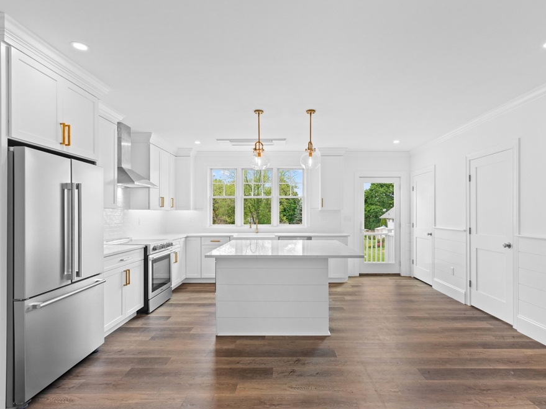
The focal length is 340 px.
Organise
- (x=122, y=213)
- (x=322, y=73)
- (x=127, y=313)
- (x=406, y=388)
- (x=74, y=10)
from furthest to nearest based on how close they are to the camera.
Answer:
(x=122, y=213)
(x=127, y=313)
(x=322, y=73)
(x=406, y=388)
(x=74, y=10)

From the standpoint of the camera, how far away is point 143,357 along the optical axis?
118 inches

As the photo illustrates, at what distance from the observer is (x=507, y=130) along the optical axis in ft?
13.0

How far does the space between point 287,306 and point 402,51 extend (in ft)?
8.43

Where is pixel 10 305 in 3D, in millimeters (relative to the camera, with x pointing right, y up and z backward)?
(-1698, -650, -2143)

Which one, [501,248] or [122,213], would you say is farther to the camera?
[122,213]

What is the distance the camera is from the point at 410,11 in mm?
2058

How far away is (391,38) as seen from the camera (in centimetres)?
238

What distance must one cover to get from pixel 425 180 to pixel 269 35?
481cm

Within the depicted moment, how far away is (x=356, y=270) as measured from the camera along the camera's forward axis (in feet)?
22.2

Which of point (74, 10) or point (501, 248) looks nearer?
point (74, 10)

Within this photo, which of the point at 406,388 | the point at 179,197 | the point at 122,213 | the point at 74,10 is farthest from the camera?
the point at 179,197

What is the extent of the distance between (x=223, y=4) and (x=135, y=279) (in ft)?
10.8

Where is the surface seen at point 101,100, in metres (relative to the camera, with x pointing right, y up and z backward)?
(-1.91, 1.16, -3.73)

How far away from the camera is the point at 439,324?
3.90m

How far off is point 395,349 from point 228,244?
2.21 metres

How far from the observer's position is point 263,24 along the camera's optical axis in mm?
2187

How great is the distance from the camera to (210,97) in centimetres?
359

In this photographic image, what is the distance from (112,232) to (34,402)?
2708 millimetres

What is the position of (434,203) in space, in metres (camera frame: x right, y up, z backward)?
(2.74, 0.01, -5.75)

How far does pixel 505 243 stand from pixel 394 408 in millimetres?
2694

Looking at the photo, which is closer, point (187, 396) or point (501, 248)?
point (187, 396)

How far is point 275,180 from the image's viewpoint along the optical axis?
685 cm
